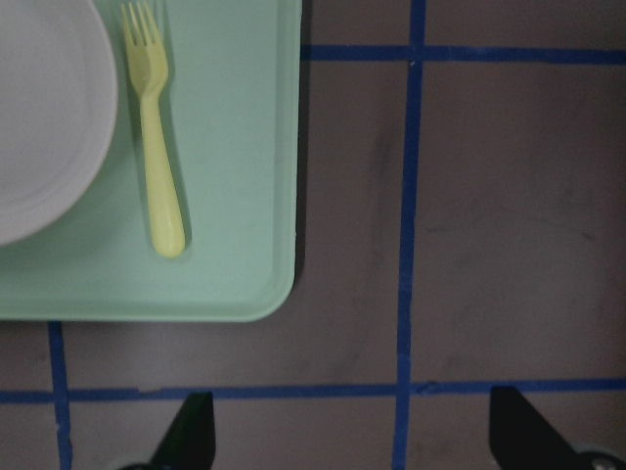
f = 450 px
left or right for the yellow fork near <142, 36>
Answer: left
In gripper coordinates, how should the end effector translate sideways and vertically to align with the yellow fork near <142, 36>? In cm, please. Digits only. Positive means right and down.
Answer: [-12.2, -17.0]
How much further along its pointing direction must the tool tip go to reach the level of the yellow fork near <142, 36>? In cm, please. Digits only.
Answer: 14.2
